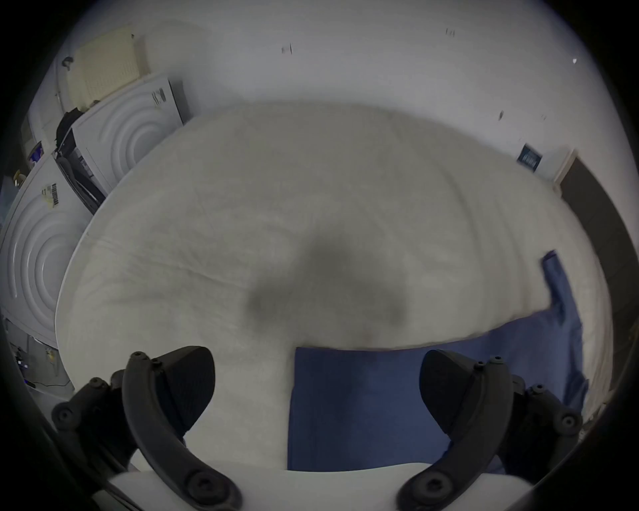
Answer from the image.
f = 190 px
How much is the distance from the point at (x=315, y=259) to the point at (x=298, y=386) (centimetres)? No need to be exact.

That's roughly 13 cm.

distance from camera to the point at (x=315, y=259) (centimetres)? No need to be exact.

Estimated at 20 cm.

Give me the direct distance from the point at (x=318, y=341) to the point at (x=385, y=125). Use centimetres. No need to be exact.

roughly 55 cm

Please estimate how far the point at (x=361, y=360) lies from the point at (x=352, y=337). Use centimetres. No need to be exact.

Somewhere around 2 cm.

